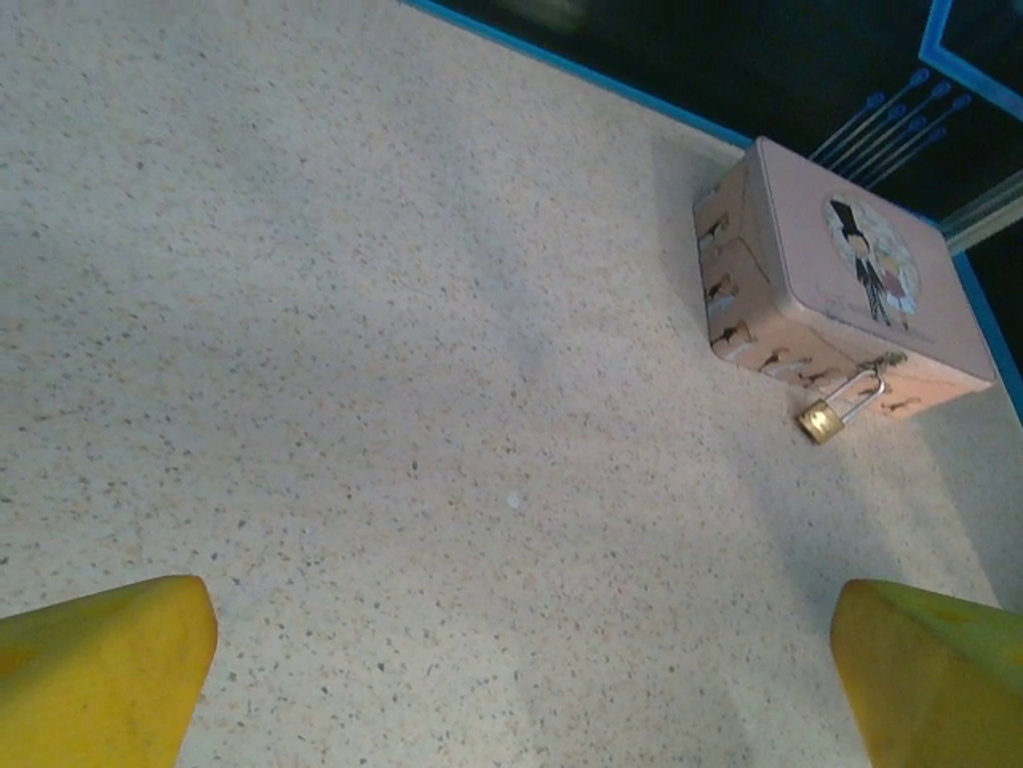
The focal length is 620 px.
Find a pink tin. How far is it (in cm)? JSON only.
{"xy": [831, 271], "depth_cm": 48.0}
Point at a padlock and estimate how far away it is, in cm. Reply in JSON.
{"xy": [823, 420], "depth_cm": 50.8}
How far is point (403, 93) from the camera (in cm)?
47.5
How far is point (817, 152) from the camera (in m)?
0.742
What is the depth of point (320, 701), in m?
0.284
